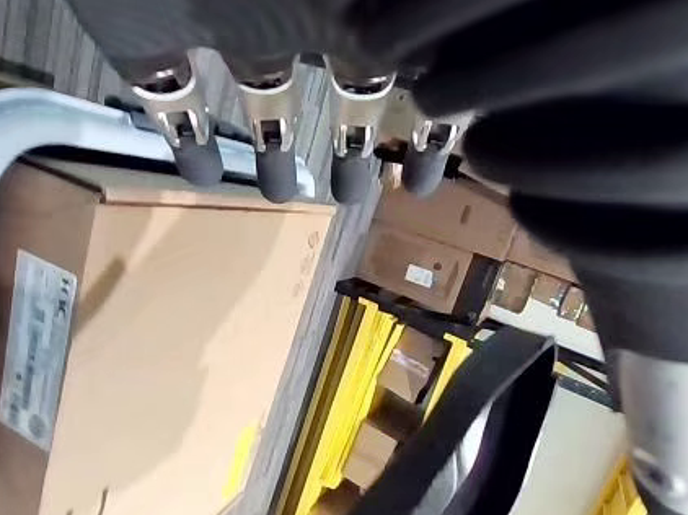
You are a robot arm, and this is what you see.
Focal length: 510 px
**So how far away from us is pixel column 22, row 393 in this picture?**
I'd estimate 10.7 inches.

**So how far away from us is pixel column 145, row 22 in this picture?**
I'd estimate 3.3 inches.

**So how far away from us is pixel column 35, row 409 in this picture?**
I'd estimate 10.7 inches.

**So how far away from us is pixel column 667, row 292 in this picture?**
I'd estimate 2.5 inches.

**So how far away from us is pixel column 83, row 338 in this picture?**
I'd estimate 10.5 inches.

